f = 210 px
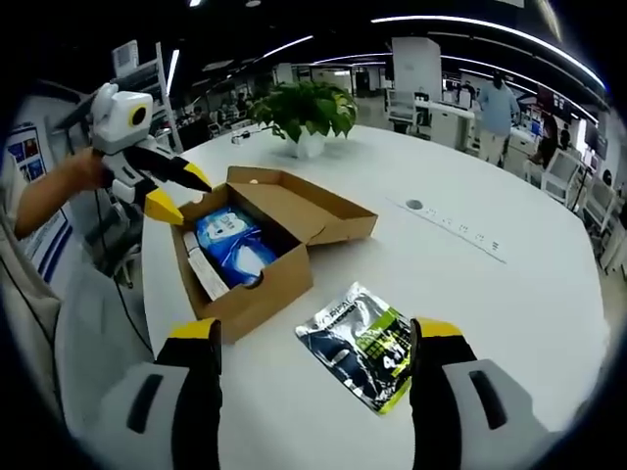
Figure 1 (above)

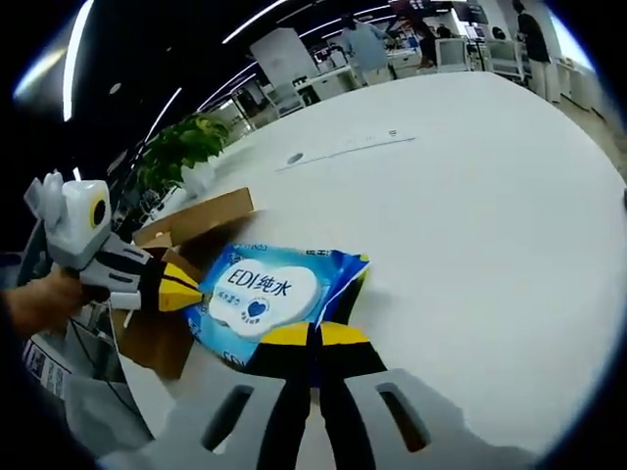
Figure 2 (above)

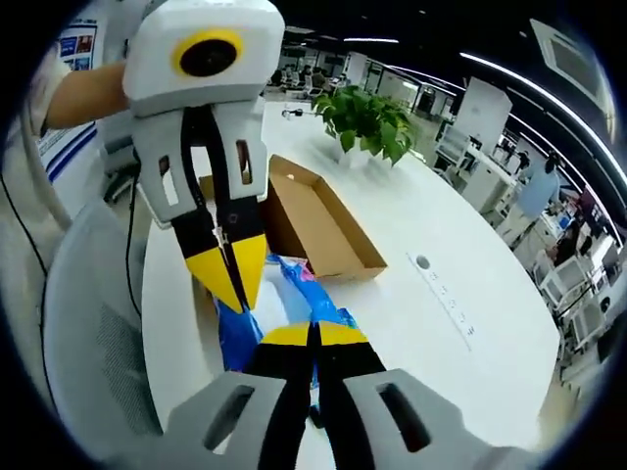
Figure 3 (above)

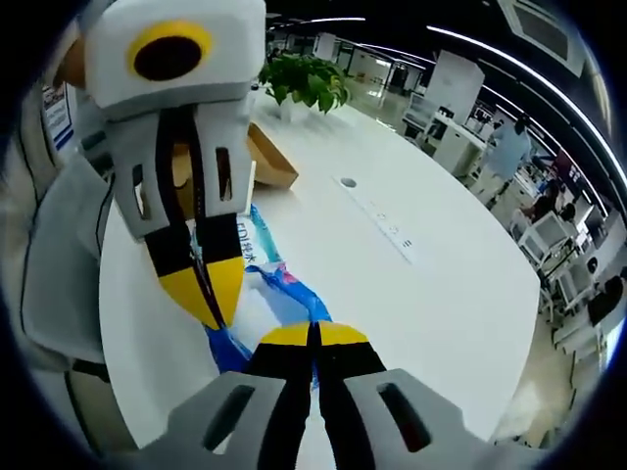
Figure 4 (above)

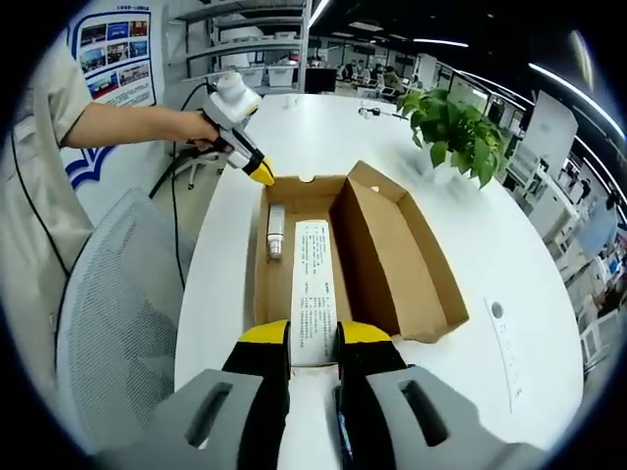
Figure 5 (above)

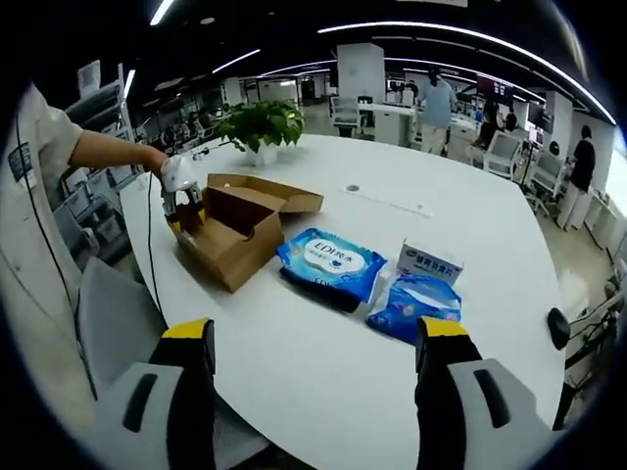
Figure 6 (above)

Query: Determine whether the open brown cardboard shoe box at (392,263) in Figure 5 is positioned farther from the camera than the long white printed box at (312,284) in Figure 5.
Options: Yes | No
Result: Yes
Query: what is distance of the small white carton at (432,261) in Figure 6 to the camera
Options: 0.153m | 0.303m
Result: 0.303m
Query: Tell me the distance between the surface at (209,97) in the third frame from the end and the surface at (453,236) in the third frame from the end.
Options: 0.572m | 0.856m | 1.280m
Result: 0.572m
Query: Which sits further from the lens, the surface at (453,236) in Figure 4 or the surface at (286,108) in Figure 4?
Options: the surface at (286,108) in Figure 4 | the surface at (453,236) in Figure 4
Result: the surface at (286,108) in Figure 4
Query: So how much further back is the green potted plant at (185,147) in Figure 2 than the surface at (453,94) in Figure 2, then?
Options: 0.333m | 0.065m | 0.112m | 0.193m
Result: 0.193m
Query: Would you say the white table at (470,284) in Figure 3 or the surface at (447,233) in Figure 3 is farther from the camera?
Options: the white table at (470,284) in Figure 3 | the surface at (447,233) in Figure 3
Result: the surface at (447,233) in Figure 3
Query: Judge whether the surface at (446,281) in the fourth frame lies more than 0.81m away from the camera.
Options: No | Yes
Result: No
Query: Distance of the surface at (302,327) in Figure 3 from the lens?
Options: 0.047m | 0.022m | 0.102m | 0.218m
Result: 0.102m
